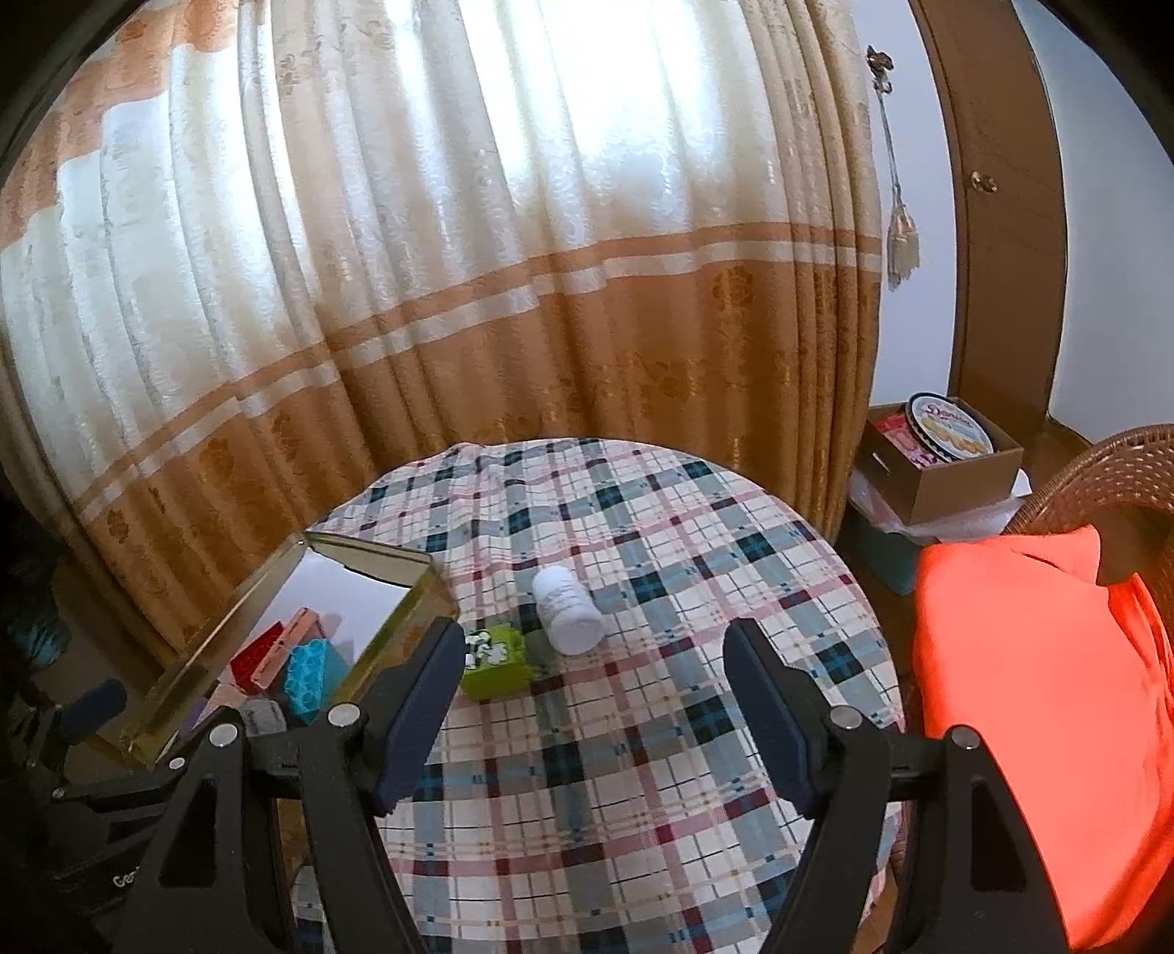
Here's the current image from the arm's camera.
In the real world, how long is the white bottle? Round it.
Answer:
about 6 centimeters
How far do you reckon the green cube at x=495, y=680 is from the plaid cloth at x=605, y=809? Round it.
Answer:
about 10 centimeters
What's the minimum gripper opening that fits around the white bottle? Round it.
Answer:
about 3 centimeters
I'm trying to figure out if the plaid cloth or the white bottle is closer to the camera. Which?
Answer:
the plaid cloth
